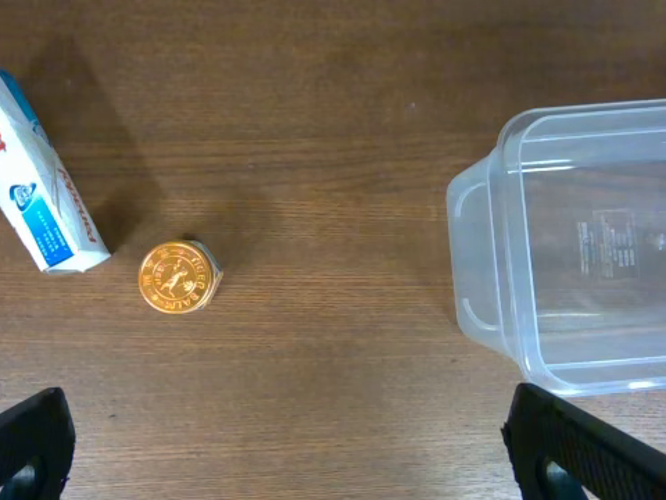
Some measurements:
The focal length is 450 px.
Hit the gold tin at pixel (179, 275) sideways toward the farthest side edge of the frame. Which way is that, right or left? right
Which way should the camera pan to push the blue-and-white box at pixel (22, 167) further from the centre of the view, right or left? right
